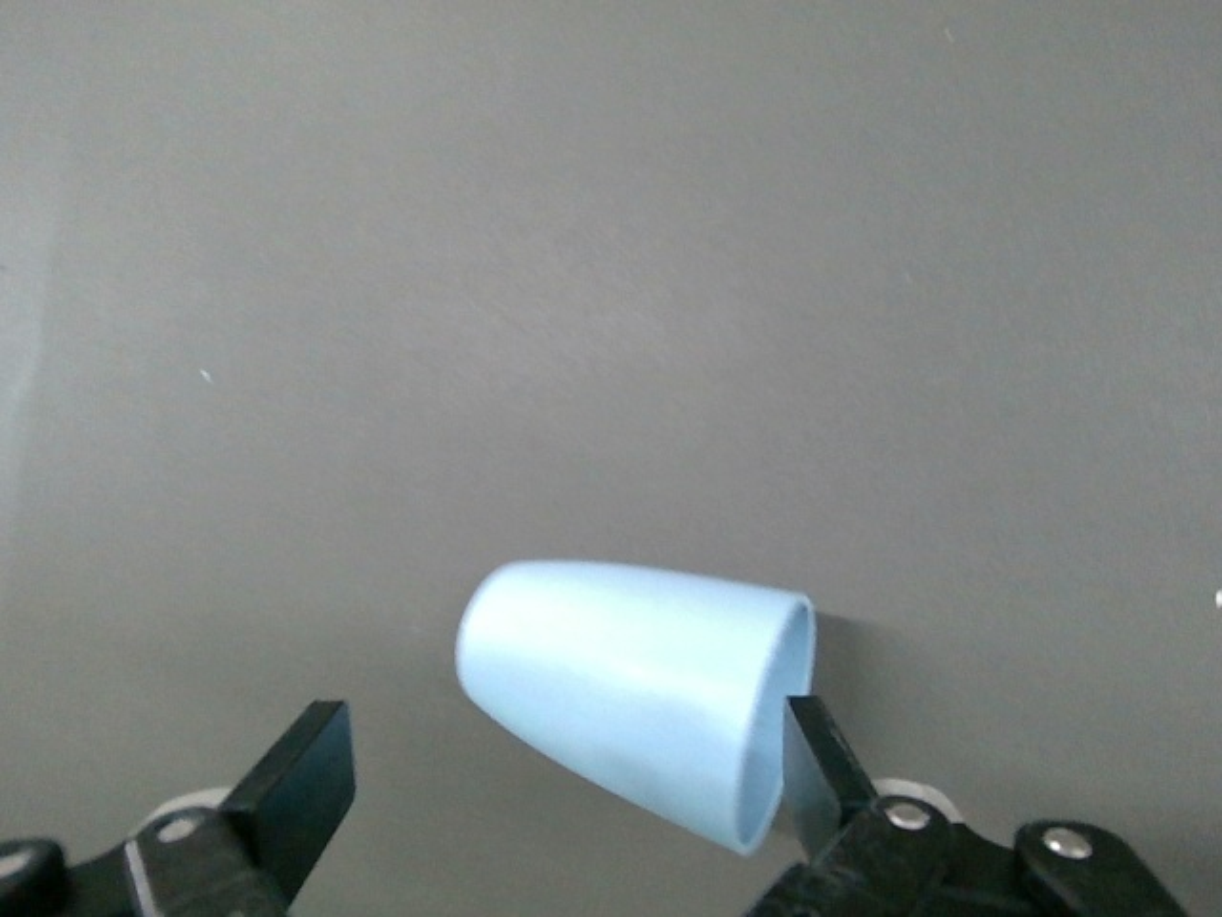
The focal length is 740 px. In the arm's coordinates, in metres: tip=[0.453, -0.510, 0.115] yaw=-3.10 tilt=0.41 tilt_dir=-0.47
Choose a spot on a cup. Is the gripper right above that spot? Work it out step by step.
Cup: pixel (652, 679)
Spot straight below the gripper: (641, 702)
Offset right in the picture ≈ 0.003 m
Offset up in the picture ≈ 0.006 m
Picture right, in the arm's axes = (cos(yaw), sin(yaw)) = (cos(-3.10), sin(-3.10)) = (-0.999, -0.042)
Picture up, in the arm's axes = (-sin(yaw), cos(yaw)) = (0.042, -0.999)
Move = offset right * picture right + offset up * picture up = 0.003 * (-0.999, -0.042) + 0.006 * (0.042, -0.999) = (-0.003, -0.006) m
Goal = tip + move = (0.453, -0.510) + (-0.003, -0.006) = (0.450, -0.516) m
Length of the move = sqrt((-0.003)^2 + (-0.006)^2) = 0.007 m
Lined up (within 0.02 m)? 0.007 < 0.02, so yes
